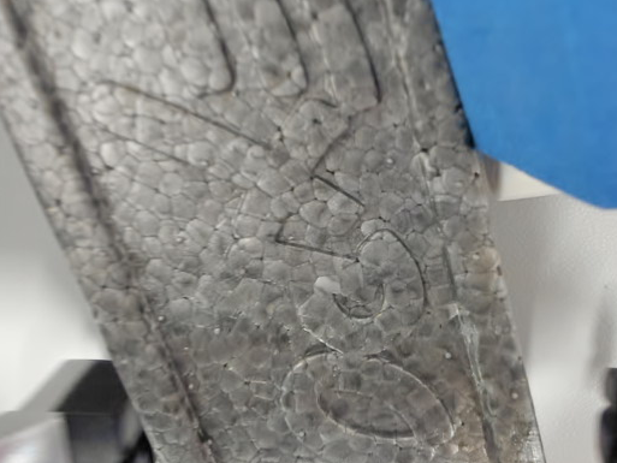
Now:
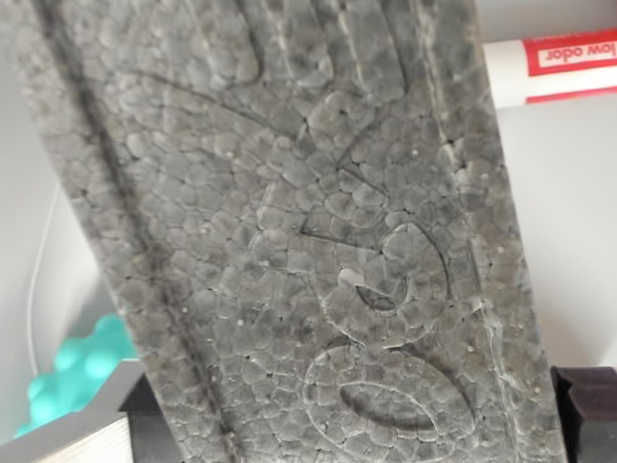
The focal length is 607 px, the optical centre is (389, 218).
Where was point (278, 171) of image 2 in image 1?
moved
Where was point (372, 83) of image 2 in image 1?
moved
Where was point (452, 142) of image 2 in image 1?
moved
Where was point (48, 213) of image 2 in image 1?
out of view
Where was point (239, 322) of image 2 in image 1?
moved
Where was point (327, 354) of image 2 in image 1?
moved
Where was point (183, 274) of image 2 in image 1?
moved
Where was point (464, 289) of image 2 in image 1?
moved
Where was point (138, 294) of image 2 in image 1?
moved
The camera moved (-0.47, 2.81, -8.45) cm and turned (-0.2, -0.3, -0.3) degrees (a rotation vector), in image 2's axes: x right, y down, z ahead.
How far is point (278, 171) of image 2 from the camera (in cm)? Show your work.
Match in image 1: it moved, so can't triangulate
Depth by eye ≈ 7.3 cm
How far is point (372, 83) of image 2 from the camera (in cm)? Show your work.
Match in image 1: it moved, so can't triangulate
Depth by eye ≈ 6.9 cm
